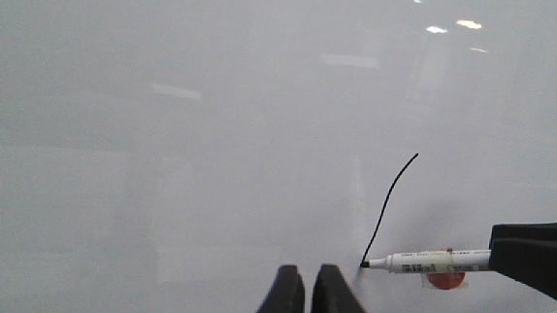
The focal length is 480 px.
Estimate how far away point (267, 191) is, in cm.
29.6
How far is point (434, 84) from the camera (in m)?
0.35
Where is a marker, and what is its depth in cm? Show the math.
Position in the image: (428, 260)
Endpoints: (363, 263), (488, 259)
Span in pixels = √((488 − 363)² + (263 − 259)²) = 125 px
Real span ≈ 9.4 cm
Depth = focal length × real span ÷ span in pixels = 480 × 9.4 ÷ 125 = 36.1 cm
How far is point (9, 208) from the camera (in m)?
0.22
